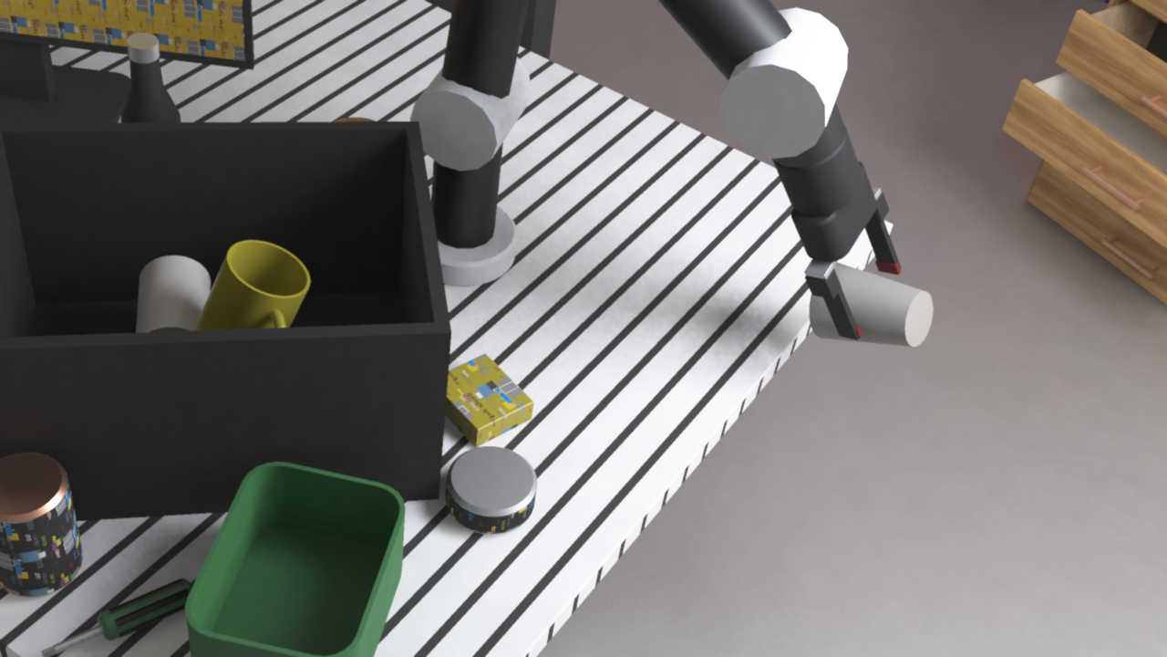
Q: Of the point at 1160,154 and the mug near 252,303, which has the smaller depth?
A: mug near 252,303
Q: In three-dimensional space, how far apart are the mug near 252,303 and the cup near 876,309 (feet)? A rough figure will do. Just the number.
A: 2
Q: Depth to the point at 375,235, please. Measure in feet. A rough figure will do. Just the number.
A: 5
Q: In the actual world, the point at 375,235 is how far from the point at 483,517 (feet)? A rough figure will do. Just the number.
A: 1
Q: Estimate the camera's range to the cup near 876,309. Measure in feet. A rough figure will do. Just the number.
A: 5
